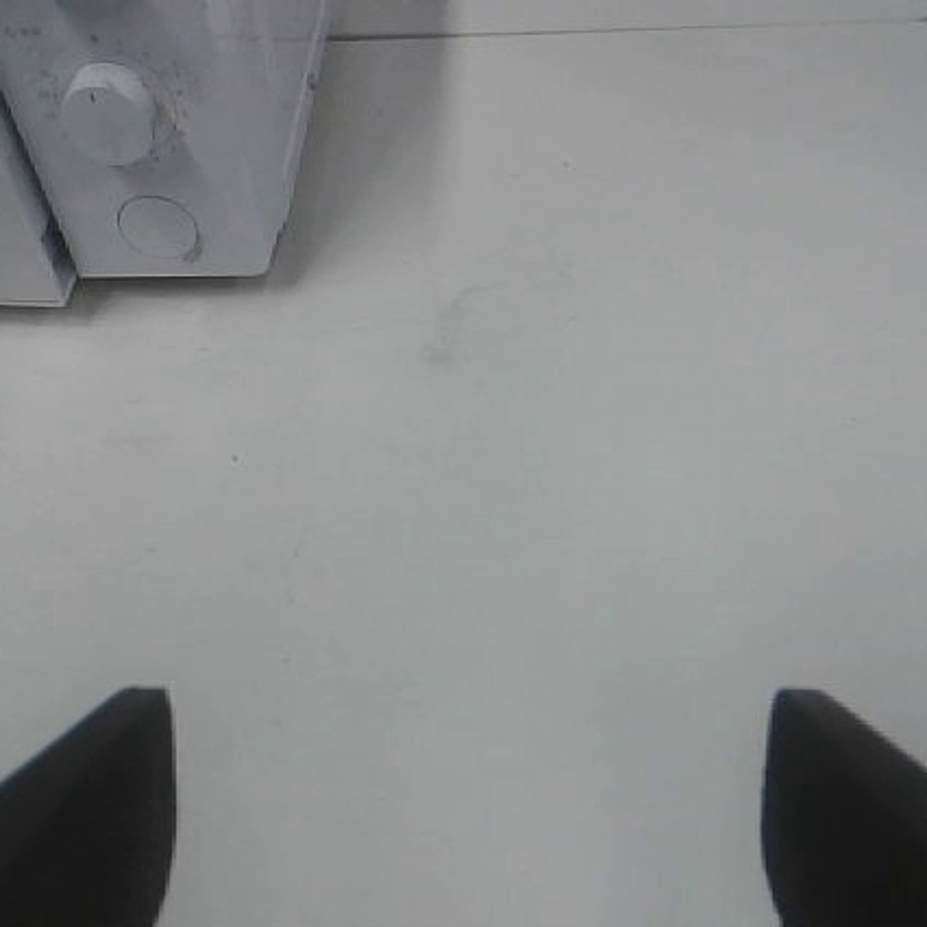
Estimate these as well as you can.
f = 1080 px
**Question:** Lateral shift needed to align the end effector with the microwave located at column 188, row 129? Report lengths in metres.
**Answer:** Left by 0.111m

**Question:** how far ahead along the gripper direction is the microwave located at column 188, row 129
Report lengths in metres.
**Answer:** 0.379m

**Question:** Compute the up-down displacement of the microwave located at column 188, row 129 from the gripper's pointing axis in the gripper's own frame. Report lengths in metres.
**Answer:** Up by 0.046m

